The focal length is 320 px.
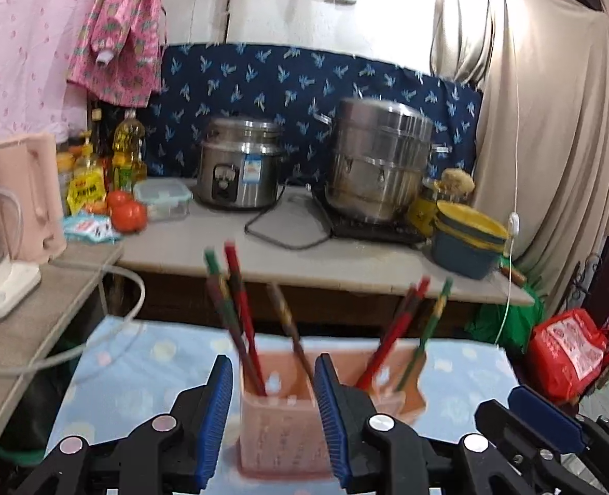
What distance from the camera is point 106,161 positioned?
2.704 ft

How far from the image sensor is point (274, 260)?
0.67 m

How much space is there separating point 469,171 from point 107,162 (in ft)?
4.06

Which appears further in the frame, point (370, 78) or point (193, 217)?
point (370, 78)

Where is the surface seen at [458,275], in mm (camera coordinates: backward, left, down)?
(-782, -413, 65)

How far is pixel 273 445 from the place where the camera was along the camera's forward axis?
24.7cm

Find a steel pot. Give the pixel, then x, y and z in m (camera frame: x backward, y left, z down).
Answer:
(381, 161), at (-0.755, -0.192, -0.214)

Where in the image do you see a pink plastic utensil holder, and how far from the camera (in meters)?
[288,436], 0.240 meters

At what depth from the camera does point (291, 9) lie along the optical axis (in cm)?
96.0

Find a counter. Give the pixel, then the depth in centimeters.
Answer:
(314, 254), 73.0 centimeters

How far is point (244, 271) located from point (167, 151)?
29.13 inches

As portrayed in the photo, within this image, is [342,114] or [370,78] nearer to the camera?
[342,114]

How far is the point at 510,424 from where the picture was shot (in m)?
0.11

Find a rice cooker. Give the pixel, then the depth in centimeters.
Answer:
(241,166), 81.6 centimeters

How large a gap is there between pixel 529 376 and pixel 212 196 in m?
1.18

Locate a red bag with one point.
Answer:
(568, 353)

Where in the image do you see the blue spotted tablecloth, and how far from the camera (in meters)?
(148,363), 0.390 meters

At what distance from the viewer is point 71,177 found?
64.9cm

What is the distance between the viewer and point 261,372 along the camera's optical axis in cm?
27.2

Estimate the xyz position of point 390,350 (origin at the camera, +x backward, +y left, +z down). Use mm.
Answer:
(-284, -83, 96)

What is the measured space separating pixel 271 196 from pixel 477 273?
0.62 metres

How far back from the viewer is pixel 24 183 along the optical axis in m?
0.38

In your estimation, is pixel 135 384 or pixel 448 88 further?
pixel 448 88
